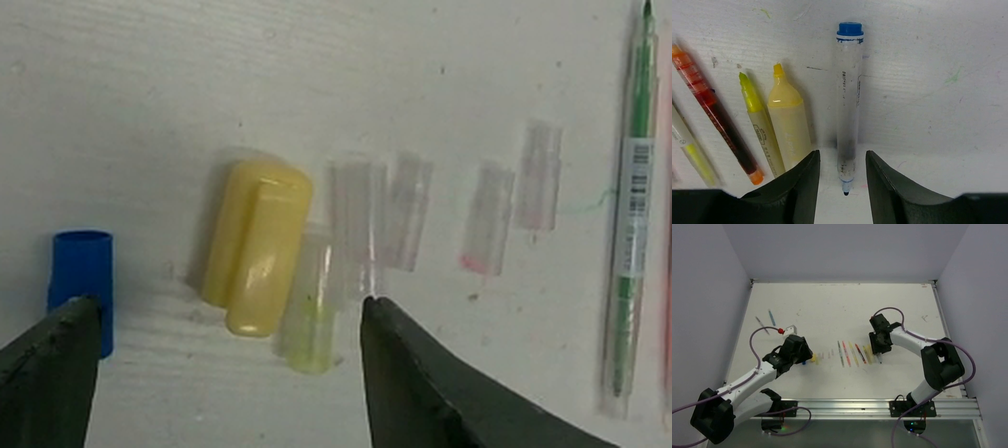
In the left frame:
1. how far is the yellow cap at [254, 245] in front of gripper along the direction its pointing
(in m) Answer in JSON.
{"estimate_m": 0.037}
